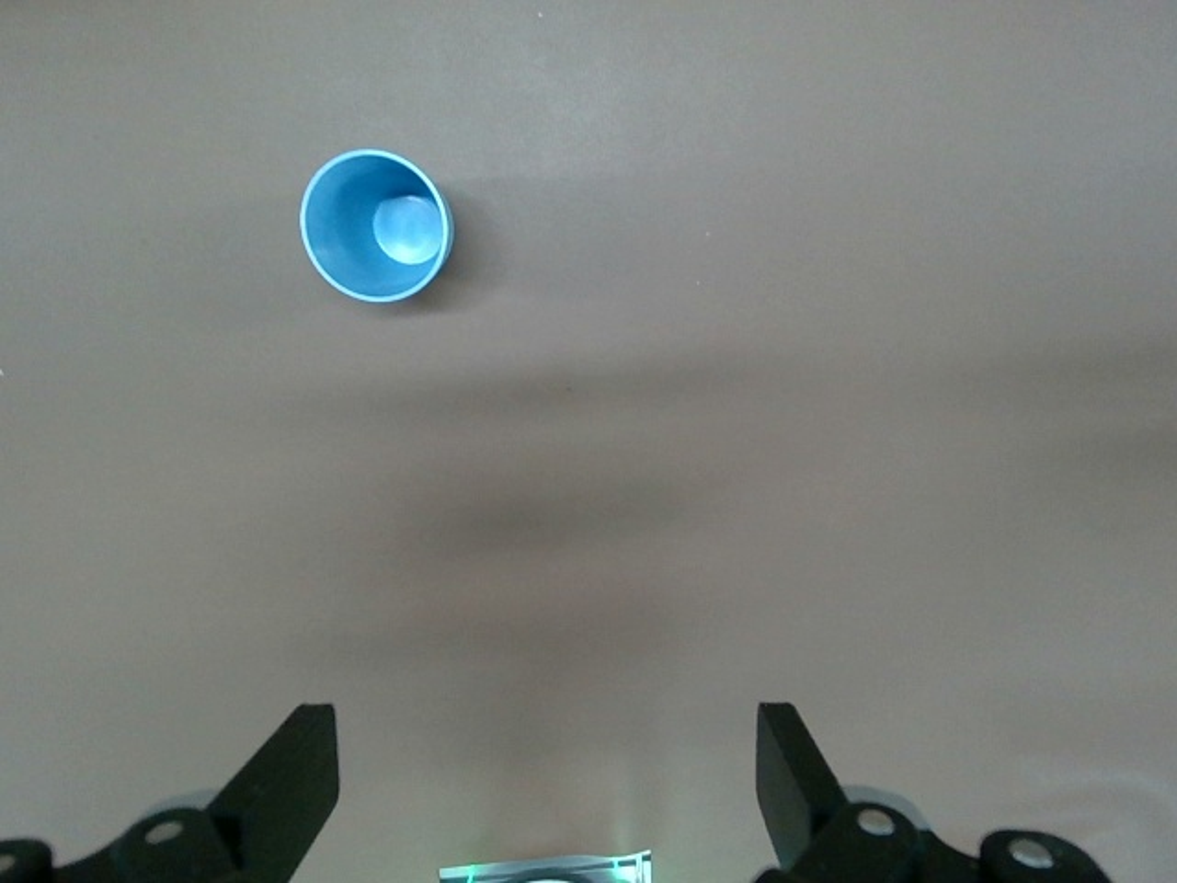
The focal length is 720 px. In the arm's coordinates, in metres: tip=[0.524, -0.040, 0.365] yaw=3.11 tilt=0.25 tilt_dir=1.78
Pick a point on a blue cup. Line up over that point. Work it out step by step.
Blue cup: pixel (377, 221)
Going straight down, the gripper lands at: (548, 372)
Gap right in the picture ≈ -0.109 m
Gap up in the picture ≈ 0.106 m
Picture right, in the arm's axes = (cos(yaw), sin(yaw)) = (cos(3.11), sin(3.11)) = (-1.000, 0.032)
Picture up, in the arm's axes = (-sin(yaw), cos(yaw)) = (-0.032, -1.000)
Move = gap right · picture right + gap up · picture up = -0.109 · (-1.000, 0.032) + 0.106 · (-0.032, -1.000) = (0.106, -0.109) m
Goal = tip + move = (0.524, -0.040) + (0.106, -0.109) = (0.630, -0.149) m
Length of the move = √(0.106² + (-0.109)²) = 0.152 m
Lined up to begin with (within 0.02 m)? 0.152 ≥ 0.02, so no
